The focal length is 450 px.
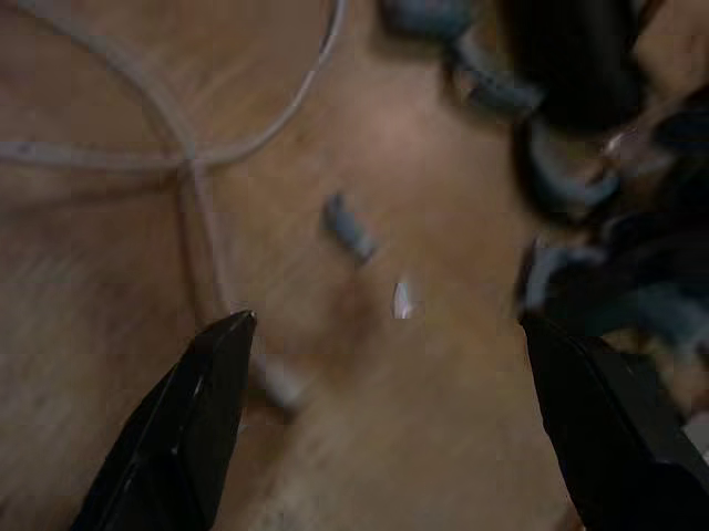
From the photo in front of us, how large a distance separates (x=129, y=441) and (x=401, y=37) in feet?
0.78

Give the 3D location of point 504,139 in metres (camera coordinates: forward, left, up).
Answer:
(0.252, -0.083, 0.067)

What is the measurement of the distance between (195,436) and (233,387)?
0.02m

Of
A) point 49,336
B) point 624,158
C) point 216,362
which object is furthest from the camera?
point 624,158

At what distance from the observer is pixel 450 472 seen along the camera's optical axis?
0.19 metres

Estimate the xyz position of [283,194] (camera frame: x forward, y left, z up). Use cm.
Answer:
(19.8, 3.1, 2.9)

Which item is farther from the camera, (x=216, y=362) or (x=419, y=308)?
(x=419, y=308)

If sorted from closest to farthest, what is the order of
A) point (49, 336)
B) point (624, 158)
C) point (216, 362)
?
point (216, 362) < point (49, 336) < point (624, 158)

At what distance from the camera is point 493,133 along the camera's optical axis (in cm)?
25.0

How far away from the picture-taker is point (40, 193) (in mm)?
165

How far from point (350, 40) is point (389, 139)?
0.06 metres

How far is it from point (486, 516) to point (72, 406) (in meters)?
0.17

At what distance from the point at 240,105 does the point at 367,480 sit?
0.552ft

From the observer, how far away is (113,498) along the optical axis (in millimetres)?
58

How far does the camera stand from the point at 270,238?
0.19 metres

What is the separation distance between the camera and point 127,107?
0.18m

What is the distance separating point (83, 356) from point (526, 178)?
22.7 centimetres

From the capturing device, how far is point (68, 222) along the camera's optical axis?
0.545ft

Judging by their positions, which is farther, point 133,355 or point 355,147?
point 355,147

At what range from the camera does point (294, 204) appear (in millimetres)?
199

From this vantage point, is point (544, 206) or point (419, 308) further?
point (544, 206)

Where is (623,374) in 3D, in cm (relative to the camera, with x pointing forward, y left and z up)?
(7.6, -4.5, -1.9)

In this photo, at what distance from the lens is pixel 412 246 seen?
215 millimetres
